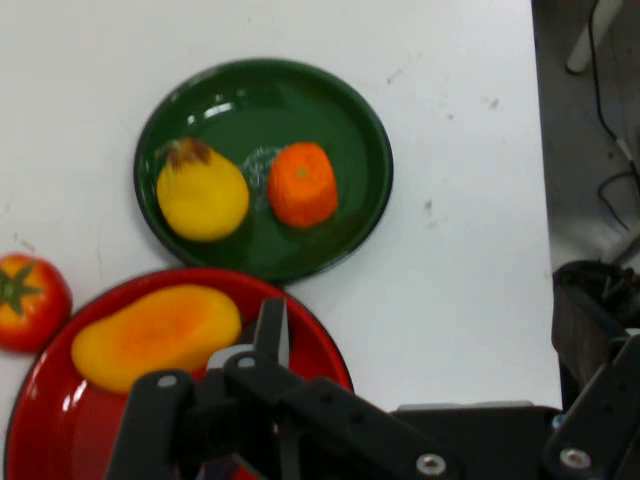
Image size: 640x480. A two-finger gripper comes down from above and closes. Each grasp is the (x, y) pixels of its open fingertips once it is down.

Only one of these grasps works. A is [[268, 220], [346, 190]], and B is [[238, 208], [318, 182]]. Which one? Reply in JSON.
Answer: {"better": "A", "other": "finger_hits_object"}

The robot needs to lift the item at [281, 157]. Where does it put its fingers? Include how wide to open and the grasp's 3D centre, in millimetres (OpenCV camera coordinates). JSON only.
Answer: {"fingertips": [[256, 189], [348, 192]], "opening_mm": 80, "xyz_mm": [-16, -42, 524]}

